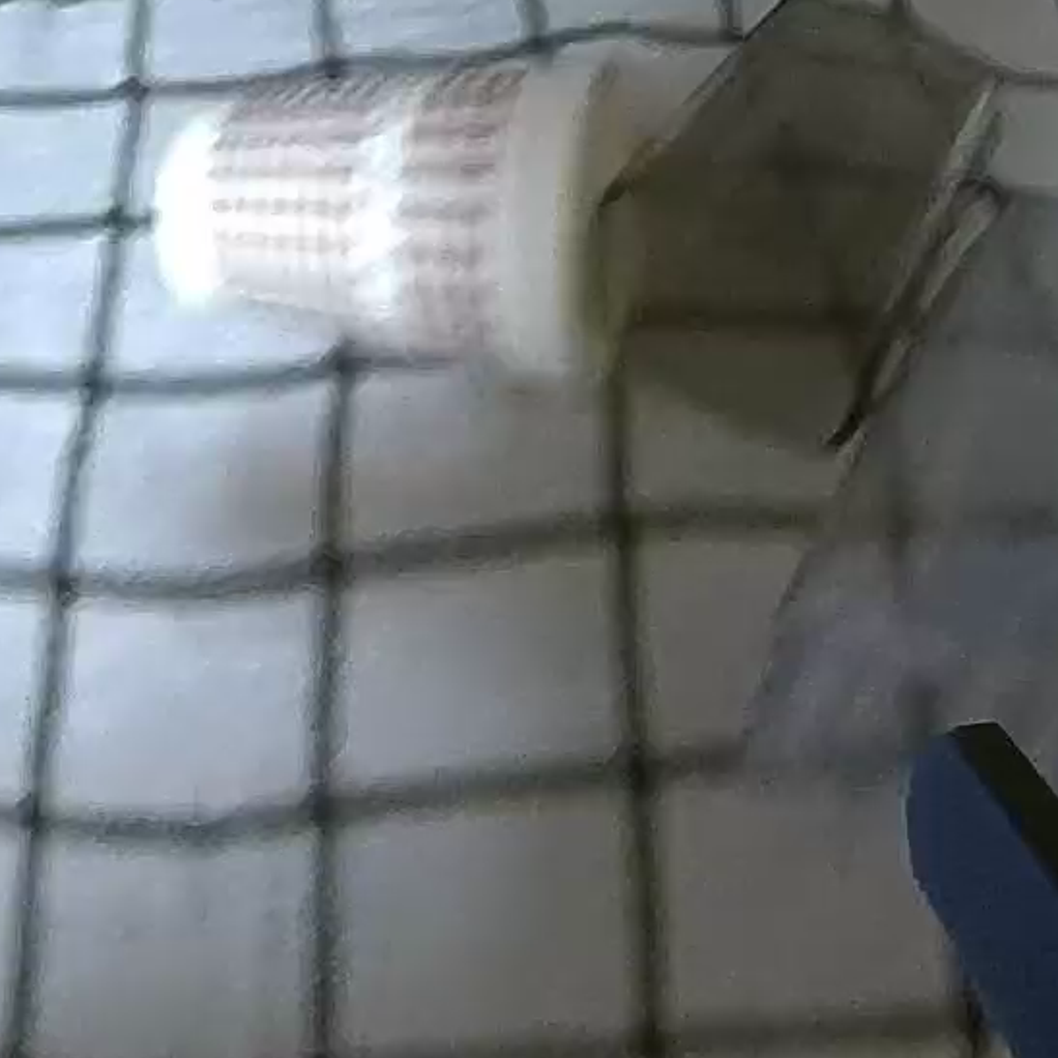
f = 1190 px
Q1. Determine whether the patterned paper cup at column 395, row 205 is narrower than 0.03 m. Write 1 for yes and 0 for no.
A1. 0

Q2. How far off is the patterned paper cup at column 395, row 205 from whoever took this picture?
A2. About 23.1 cm

